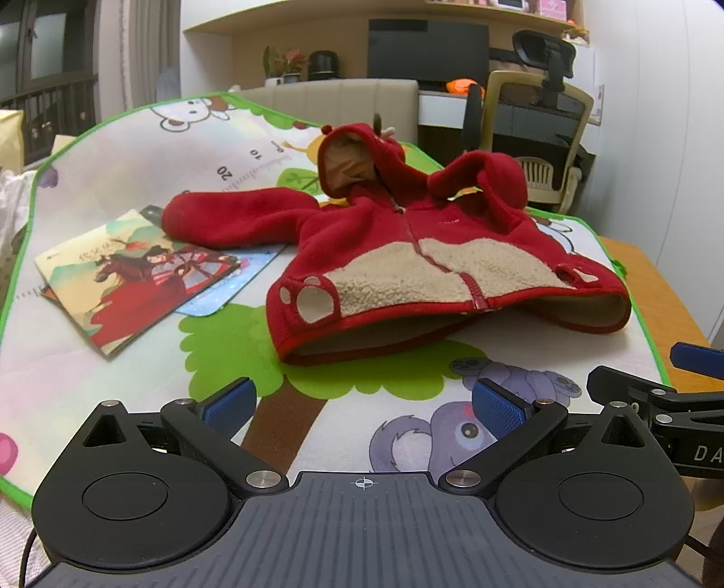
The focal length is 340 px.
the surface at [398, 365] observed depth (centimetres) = 26.3
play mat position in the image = [136, 149]
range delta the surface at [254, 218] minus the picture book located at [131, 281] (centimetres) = 11.7
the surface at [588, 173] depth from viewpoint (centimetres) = 135.8
